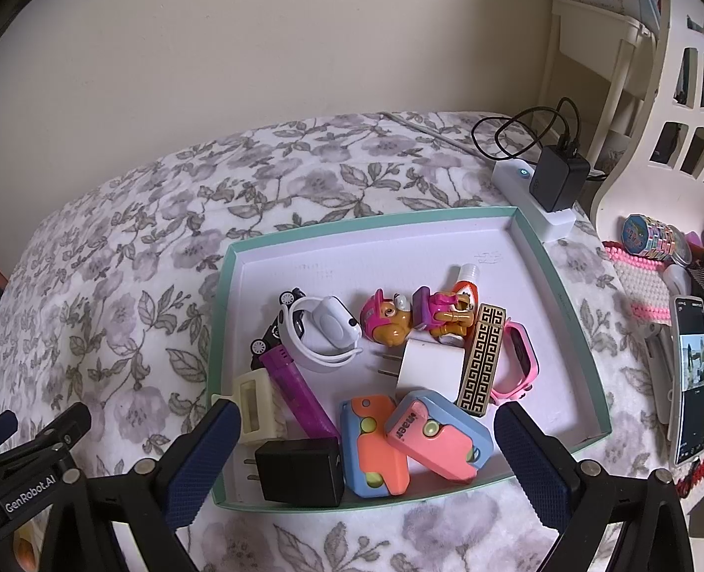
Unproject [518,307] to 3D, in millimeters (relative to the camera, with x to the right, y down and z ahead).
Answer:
(148, 17, 244)

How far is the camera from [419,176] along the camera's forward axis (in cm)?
35.4

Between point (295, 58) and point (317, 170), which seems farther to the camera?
point (295, 58)

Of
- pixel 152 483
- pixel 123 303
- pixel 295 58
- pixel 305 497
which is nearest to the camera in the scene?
pixel 152 483

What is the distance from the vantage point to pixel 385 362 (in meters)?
0.229

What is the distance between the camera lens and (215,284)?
0.298 metres

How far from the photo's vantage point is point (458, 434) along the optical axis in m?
0.163

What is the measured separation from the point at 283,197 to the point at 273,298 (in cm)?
14.7

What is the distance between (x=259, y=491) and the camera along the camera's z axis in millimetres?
182

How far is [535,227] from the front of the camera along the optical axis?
290 mm

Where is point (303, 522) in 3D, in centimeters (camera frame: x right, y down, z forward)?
(-3.6, 16.5, 16.8)

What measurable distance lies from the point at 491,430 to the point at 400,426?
85 millimetres

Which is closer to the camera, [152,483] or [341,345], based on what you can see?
[152,483]

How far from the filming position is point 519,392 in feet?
0.619

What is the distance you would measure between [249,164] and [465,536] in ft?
1.660

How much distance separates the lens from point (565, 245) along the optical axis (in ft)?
0.921

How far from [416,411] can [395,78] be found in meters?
0.533

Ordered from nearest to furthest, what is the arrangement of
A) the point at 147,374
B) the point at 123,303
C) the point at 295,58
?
the point at 147,374, the point at 123,303, the point at 295,58

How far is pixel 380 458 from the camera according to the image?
171 millimetres

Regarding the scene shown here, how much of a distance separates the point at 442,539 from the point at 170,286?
35.7cm

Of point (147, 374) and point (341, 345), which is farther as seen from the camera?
point (147, 374)

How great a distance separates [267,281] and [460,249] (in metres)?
0.189

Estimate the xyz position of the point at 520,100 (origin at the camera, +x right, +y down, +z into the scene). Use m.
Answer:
(0.328, -0.382, 0.462)
